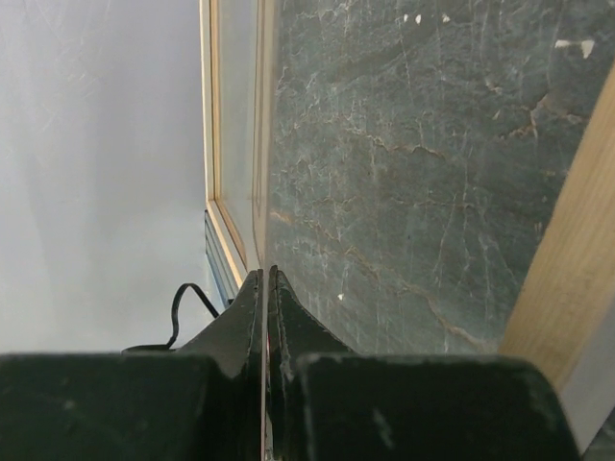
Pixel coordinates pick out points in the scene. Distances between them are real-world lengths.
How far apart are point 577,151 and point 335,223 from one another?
0.420 ft

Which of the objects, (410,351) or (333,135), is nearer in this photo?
(410,351)

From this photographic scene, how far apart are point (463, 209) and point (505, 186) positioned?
0.017m

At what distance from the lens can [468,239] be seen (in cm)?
12.9

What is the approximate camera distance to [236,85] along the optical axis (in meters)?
0.374

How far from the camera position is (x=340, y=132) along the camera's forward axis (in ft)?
0.655

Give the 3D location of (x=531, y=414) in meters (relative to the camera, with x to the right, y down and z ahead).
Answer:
(0.017, 0.014, 0.033)

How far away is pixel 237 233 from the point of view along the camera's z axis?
0.415 metres

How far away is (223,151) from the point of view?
1.502ft

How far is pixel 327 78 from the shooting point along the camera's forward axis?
0.678 feet

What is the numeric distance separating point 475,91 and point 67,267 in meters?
0.660

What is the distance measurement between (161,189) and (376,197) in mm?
510

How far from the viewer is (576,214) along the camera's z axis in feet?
0.297

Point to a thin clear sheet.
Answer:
[258,145]

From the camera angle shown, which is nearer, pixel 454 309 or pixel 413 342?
pixel 454 309

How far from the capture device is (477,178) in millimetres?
124

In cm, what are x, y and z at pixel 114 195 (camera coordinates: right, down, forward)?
(-28.6, -5.2, 59.4)

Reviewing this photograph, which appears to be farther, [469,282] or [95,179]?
[95,179]
